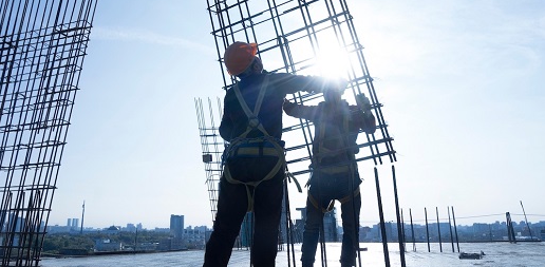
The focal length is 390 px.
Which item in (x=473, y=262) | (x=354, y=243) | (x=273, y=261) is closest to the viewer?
(x=273, y=261)

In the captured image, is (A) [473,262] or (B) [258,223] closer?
(B) [258,223]

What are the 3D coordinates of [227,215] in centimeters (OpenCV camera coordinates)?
(-41, 73, 338)

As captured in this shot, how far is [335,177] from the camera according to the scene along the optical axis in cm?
431

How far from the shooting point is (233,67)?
12.3 ft

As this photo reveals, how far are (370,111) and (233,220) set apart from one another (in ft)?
6.65

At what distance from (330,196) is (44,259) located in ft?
33.6

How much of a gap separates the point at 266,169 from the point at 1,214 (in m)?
7.67

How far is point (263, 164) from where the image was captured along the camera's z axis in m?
3.36

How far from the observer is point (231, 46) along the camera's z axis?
3.84m

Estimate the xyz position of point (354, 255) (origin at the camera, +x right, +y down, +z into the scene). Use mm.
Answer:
(813, 1243, 3946)

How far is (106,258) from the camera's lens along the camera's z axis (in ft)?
34.9

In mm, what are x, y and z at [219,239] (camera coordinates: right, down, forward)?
(-473, 917, 3300)

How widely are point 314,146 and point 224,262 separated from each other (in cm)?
176

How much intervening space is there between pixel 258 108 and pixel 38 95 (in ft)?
24.8

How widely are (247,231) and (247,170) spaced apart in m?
15.3

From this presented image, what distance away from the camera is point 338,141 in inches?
170

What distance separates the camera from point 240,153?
335 centimetres

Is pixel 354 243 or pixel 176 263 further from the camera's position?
pixel 176 263

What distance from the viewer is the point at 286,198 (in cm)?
476

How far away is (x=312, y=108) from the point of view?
430cm

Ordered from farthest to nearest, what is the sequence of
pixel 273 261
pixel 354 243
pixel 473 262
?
pixel 473 262 > pixel 354 243 > pixel 273 261

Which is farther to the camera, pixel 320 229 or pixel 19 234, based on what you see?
pixel 19 234
